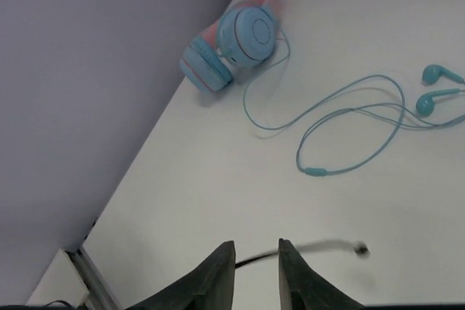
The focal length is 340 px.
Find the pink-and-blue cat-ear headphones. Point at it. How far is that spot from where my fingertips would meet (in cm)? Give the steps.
Where the fingertips would meet: pixel (256, 248), depth ≈ 14.9 cm
Pink-and-blue cat-ear headphones: pixel (243, 35), depth ≈ 44.3 cm
Forward = object depth - fingertip depth = 44.3 - 14.9 = 29.4 cm
Right of the fingertips ≈ -2.8 cm
Down from the fingertips ≈ -24.5 cm
Distance = sqrt(forward^2 + right^2 + down^2) = sqrt(29.4^2 + (-2.8)^2 + (-24.5)^2) = 38.4 cm
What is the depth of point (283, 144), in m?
0.40
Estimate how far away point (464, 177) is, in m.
0.27
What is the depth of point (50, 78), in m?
0.56
